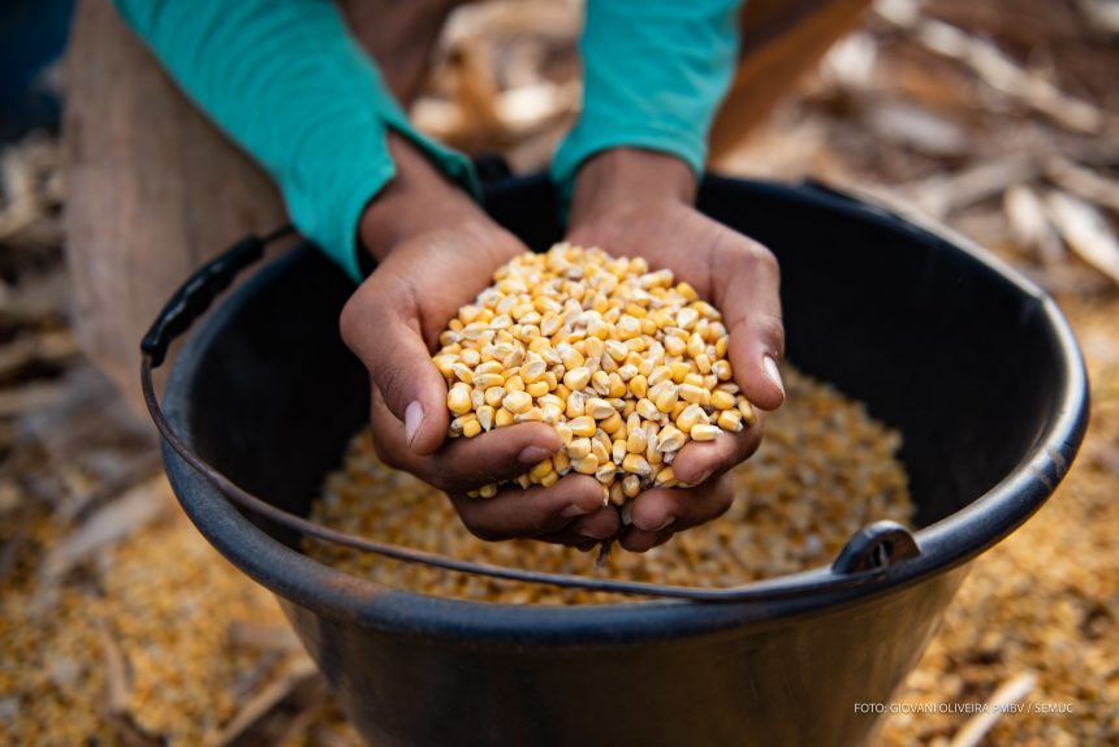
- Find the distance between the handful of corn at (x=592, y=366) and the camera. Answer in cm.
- Somewhere near 57.1 cm.
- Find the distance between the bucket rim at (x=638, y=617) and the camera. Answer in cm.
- Somewhere near 46.9 cm.
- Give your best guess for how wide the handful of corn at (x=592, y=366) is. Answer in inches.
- Maybe 4.8 in.
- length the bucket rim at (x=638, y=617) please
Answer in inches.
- My estimate is 11.6 in.
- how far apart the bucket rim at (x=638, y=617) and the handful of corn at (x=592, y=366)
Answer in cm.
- It's about 13.1 cm.
